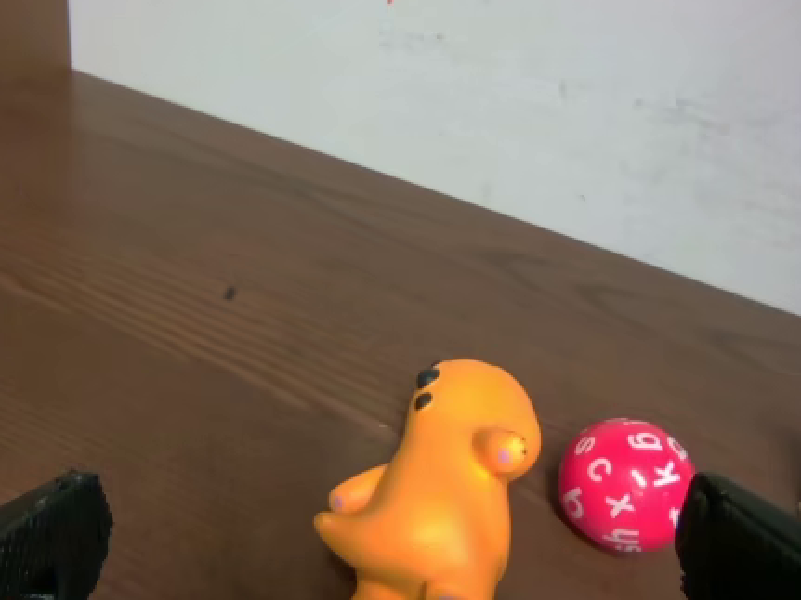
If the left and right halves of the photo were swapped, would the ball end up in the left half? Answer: yes
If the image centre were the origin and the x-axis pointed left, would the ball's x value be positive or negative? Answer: negative
